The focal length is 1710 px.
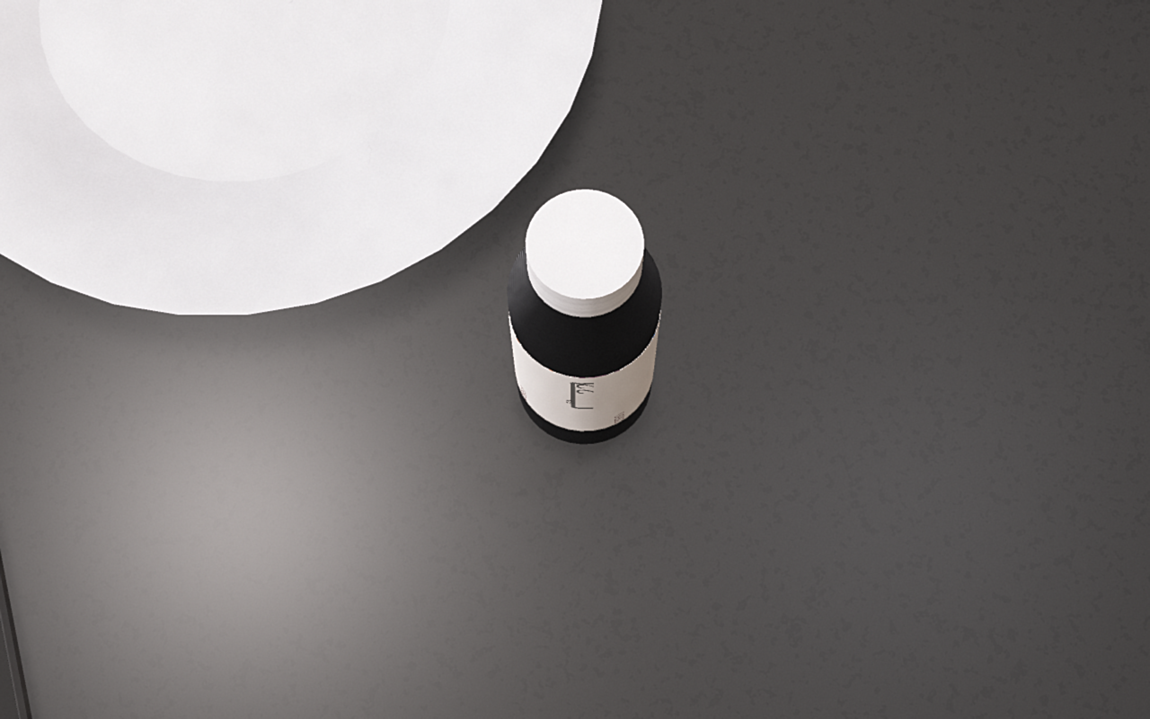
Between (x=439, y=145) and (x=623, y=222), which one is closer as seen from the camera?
(x=623, y=222)

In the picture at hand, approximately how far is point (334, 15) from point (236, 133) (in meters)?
0.05

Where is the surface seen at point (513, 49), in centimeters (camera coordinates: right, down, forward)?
(-2.0, -10.2, 56.4)

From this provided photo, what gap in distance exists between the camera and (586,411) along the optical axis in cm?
49.9

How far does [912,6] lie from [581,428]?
0.19 meters

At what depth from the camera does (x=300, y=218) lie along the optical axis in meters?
0.55

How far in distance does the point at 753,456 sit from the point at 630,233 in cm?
12.0

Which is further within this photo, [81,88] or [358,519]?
[81,88]

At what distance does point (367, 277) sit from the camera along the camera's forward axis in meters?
0.53

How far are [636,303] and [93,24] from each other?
23.8cm

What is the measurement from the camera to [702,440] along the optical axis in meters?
0.53

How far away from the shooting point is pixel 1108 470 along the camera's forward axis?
52.8cm

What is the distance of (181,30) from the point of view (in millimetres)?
575

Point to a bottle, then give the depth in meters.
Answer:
(584,318), 0.445 meters

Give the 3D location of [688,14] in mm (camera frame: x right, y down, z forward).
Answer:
(38, -117, 581)

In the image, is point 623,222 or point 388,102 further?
point 388,102

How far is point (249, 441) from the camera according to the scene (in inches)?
20.96

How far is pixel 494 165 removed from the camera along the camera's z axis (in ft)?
1.79
